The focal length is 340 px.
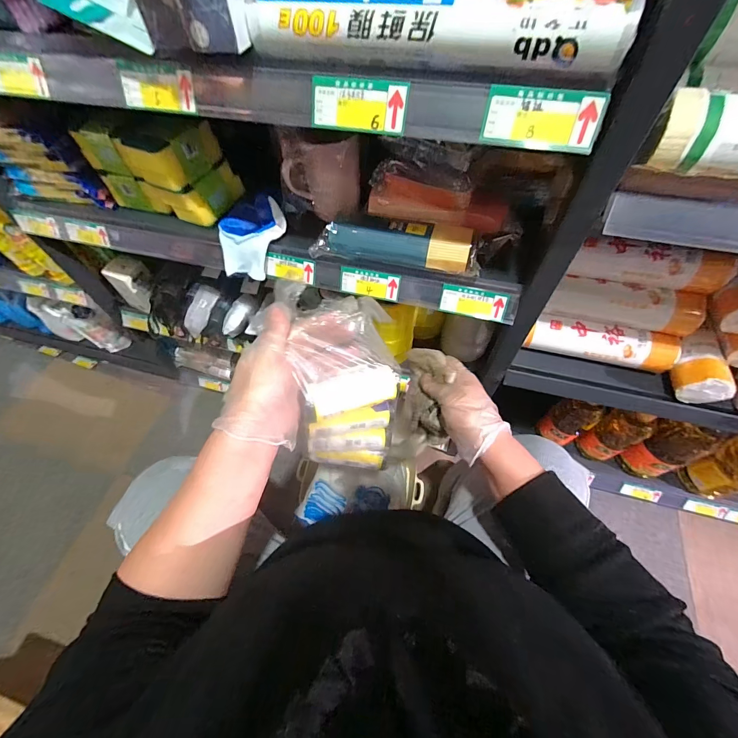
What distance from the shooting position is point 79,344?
1.180 m

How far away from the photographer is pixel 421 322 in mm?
722

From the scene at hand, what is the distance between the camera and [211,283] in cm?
71.1

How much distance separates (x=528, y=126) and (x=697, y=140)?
0.428 feet

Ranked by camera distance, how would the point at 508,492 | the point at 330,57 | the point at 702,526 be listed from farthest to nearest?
1. the point at 702,526
2. the point at 508,492
3. the point at 330,57

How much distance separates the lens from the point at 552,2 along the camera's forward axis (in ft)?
0.788

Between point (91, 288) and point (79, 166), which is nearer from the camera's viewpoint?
point (79, 166)

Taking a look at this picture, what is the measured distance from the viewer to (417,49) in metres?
0.272

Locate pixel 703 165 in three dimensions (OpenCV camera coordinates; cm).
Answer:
(27.4, -16.7, 27.9)

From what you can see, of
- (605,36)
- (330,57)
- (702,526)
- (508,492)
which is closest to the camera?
(605,36)

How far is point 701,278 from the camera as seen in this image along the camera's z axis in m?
0.494

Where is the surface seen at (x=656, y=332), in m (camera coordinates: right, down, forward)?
(0.454, -0.058, 0.539)

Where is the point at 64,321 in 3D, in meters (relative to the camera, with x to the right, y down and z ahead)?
(-0.939, -0.146, 1.051)

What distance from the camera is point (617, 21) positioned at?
0.770ft

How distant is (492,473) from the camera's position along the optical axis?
384 mm

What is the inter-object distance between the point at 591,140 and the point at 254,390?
350mm

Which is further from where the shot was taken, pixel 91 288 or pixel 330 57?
pixel 91 288

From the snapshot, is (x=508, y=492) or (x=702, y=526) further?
(x=702, y=526)

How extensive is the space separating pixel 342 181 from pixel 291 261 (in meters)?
0.140

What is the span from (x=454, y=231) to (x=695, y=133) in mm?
242

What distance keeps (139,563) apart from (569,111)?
524mm

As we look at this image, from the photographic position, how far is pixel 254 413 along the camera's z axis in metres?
0.304
